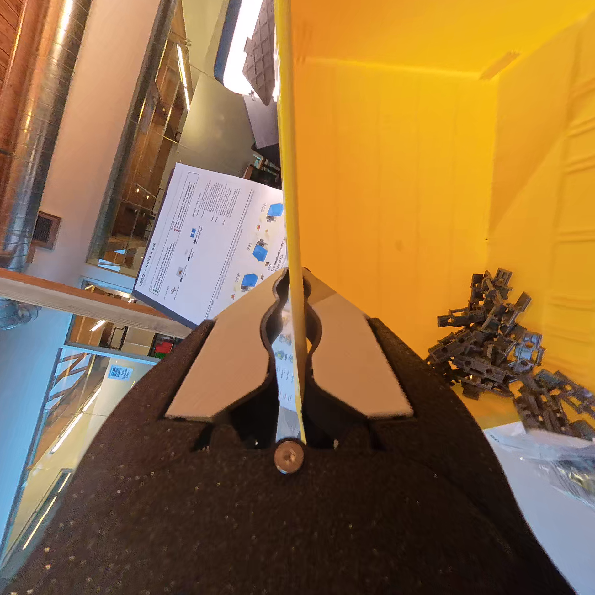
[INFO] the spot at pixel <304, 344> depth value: 4.4 inches
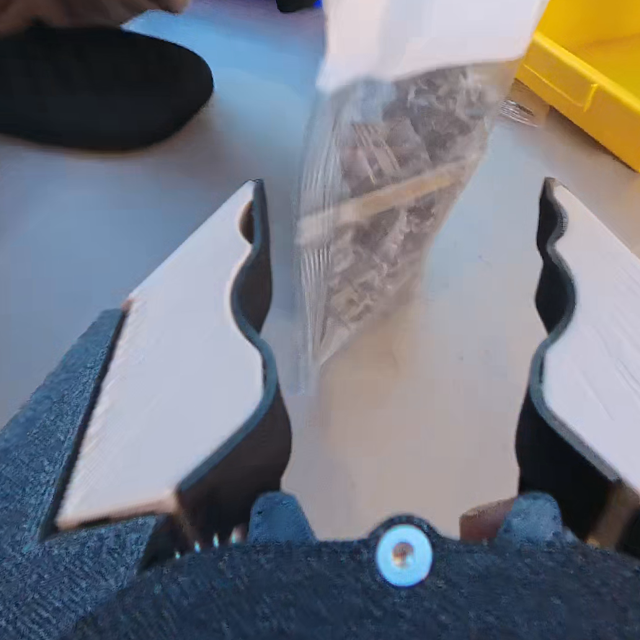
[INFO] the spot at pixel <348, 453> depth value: 8.7 inches
